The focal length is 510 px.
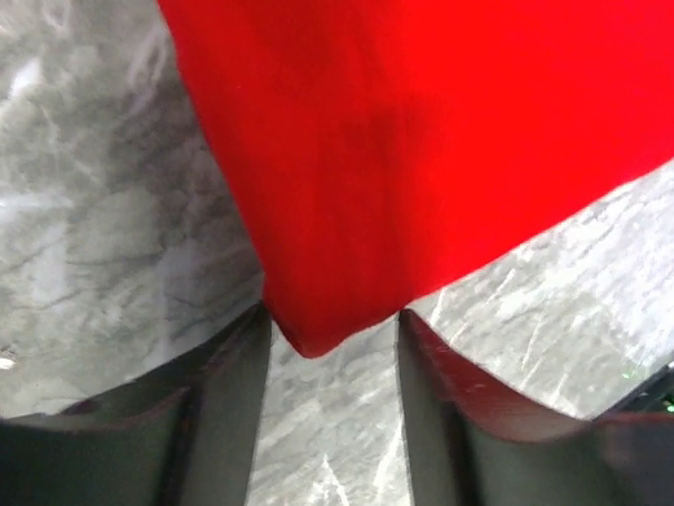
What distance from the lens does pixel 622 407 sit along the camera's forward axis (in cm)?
37.6

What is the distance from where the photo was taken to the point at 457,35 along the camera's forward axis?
131mm

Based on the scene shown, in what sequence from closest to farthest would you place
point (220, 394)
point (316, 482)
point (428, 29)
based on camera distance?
point (220, 394) → point (428, 29) → point (316, 482)

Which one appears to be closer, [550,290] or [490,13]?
[490,13]

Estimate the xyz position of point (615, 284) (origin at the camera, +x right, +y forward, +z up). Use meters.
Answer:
(0.151, 0.269, -0.017)

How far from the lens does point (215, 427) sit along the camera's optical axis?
0.085m

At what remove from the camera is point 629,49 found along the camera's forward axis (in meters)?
0.163

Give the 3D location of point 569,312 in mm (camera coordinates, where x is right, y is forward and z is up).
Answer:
(120, 256, -31)

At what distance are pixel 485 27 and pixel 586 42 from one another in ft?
0.137

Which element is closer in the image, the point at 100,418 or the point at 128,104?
the point at 100,418

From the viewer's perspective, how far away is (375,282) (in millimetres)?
148

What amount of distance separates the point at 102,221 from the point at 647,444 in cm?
11.3

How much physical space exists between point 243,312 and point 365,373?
0.073 m

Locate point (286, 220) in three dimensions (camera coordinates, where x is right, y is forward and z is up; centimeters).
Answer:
(-1.3, 13.1, 0.8)

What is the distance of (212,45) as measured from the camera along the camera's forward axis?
108 millimetres

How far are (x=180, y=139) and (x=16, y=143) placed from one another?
0.104ft

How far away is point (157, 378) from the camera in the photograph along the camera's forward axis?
90 millimetres

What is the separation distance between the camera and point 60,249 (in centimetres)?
11.4

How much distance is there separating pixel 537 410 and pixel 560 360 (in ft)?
0.745

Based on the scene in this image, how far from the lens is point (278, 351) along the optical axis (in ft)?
0.537

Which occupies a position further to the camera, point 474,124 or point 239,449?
point 474,124

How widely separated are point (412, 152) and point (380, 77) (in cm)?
2.3

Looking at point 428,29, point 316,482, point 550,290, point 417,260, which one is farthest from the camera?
point 550,290
